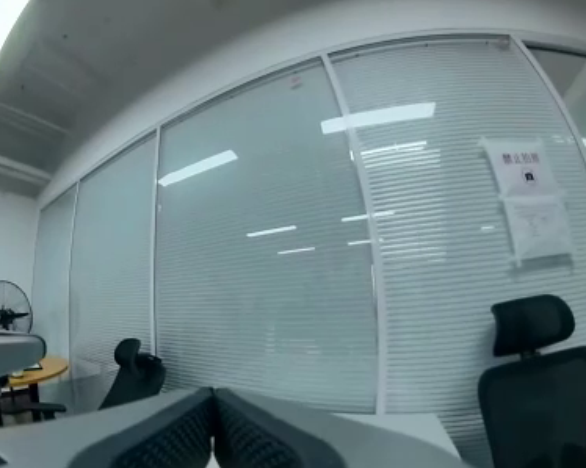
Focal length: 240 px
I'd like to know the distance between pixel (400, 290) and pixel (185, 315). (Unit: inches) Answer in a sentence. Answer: Pixel (400, 290) and pixel (185, 315) sit about 37.1 inches from each other.
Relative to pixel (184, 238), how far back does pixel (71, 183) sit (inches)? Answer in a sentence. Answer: How much farther pixel (71, 183) is than pixel (184, 238) from the camera: 20.3 inches.
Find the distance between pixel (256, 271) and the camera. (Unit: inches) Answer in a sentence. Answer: The range from the camera to pixel (256, 271) is 39.2 inches.
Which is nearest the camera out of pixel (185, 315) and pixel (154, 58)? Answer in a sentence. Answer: Pixel (185, 315) and pixel (154, 58) differ in depth, and the closer of them is pixel (185, 315).
